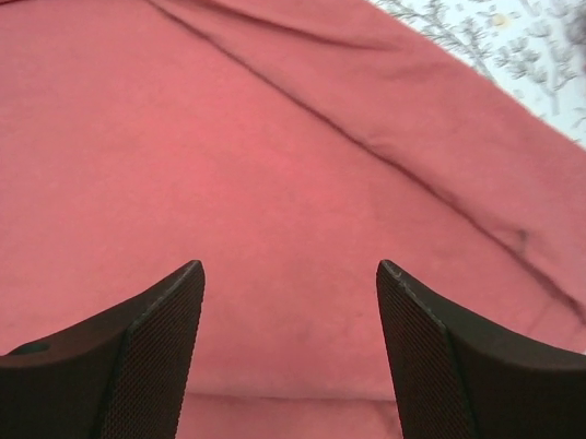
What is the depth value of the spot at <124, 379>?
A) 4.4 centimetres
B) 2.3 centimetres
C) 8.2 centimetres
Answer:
C
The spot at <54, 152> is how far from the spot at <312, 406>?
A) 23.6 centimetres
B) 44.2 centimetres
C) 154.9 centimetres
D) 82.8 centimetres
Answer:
A
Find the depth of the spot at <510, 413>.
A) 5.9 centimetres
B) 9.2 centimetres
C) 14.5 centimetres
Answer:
A
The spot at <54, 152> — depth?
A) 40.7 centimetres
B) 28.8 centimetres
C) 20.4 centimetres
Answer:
B
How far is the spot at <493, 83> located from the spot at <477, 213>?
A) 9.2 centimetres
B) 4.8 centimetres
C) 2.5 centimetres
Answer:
A
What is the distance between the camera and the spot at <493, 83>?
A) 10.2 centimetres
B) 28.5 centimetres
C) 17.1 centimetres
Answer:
B
